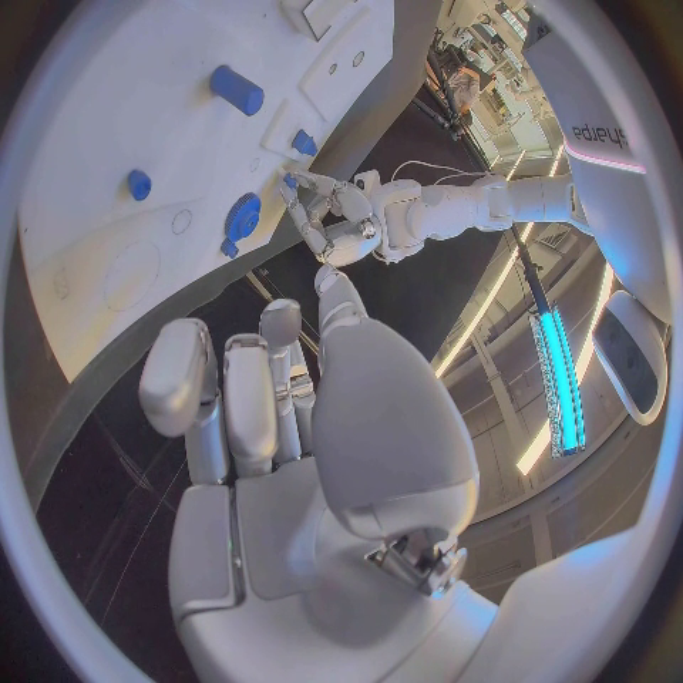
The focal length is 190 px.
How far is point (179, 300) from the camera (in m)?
0.219
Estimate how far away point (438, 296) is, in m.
0.991
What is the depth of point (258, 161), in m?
0.183
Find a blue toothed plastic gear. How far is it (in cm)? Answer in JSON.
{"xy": [242, 219], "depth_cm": 21.9}
